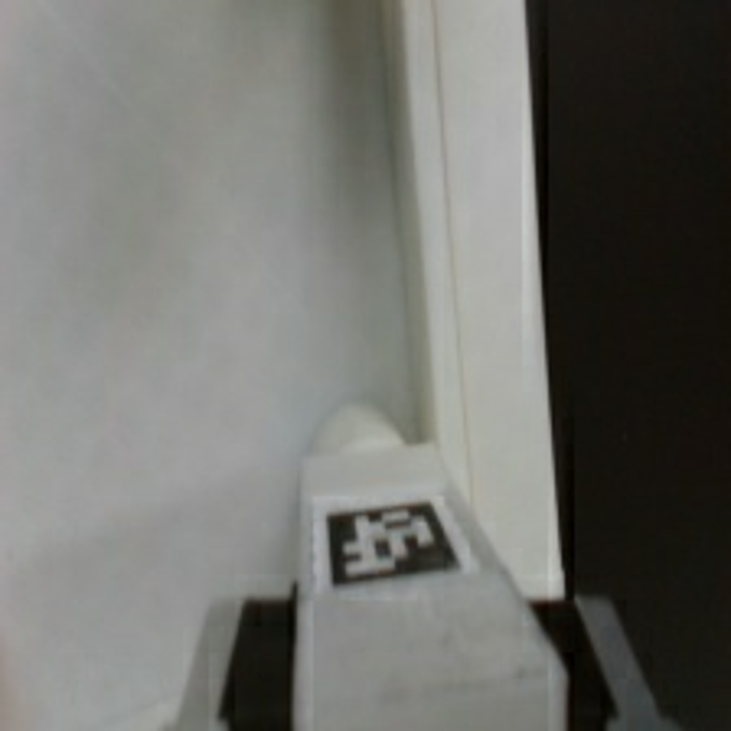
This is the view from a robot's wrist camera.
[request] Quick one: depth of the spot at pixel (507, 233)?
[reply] 119 millimeters
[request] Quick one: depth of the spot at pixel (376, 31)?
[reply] 136 millimeters
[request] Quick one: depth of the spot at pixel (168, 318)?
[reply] 136 millimeters
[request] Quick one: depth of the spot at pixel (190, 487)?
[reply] 141 millimeters
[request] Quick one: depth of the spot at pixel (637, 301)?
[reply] 153 millimeters
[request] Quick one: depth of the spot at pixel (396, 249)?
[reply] 141 millimeters
